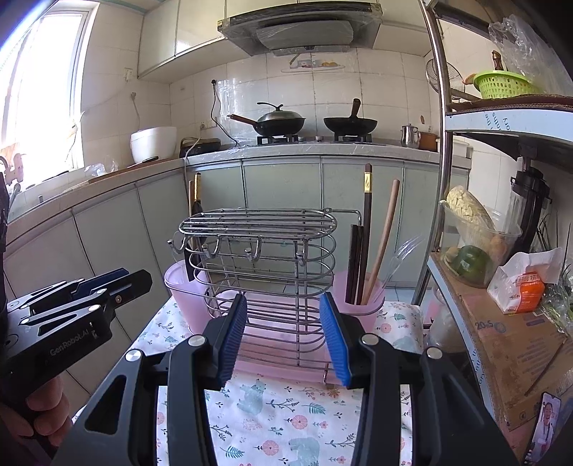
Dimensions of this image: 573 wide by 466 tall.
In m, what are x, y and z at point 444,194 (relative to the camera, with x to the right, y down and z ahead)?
(0.422, -0.131, 0.462)

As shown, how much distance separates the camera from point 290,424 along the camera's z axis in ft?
0.707

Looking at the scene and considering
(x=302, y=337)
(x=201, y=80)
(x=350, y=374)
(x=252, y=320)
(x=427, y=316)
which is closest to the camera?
(x=350, y=374)

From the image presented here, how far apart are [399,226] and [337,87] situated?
1023mm

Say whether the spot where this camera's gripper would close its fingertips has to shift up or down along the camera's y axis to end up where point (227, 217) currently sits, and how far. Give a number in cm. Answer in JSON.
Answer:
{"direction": "up", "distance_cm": 6.3}

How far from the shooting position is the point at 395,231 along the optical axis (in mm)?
999

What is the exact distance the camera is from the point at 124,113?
3.426 feet

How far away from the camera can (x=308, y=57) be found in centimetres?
112.9

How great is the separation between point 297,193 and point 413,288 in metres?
0.856

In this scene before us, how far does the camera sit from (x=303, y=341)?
1.006 ft

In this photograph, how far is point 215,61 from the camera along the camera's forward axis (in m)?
1.171

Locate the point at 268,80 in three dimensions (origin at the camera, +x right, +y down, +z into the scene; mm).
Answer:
(-121, -1169, 1268)

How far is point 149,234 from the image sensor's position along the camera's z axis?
91.9 cm

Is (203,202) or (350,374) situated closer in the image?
(350,374)

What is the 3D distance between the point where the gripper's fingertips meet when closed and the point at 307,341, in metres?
0.205

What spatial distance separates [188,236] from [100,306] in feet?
0.391

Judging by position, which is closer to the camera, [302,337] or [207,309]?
[207,309]

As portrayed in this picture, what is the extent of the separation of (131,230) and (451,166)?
3.873 feet

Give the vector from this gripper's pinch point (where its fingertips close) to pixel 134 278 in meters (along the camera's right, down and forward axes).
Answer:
(-0.111, -0.011, 0.004)

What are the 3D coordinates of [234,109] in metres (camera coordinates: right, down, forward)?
(-0.380, -1.010, 1.411)

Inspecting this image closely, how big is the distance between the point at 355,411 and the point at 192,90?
208.0 centimetres

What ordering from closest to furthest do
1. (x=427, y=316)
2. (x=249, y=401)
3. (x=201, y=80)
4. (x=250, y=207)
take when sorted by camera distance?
(x=249, y=401) < (x=427, y=316) < (x=250, y=207) < (x=201, y=80)

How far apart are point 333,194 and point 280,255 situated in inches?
17.57

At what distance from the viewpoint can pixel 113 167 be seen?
100.1cm

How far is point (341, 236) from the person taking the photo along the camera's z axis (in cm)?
108.3

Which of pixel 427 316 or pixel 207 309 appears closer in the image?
pixel 207 309

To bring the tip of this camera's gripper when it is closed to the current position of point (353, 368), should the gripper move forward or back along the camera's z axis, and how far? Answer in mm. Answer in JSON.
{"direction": "back", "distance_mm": 62}
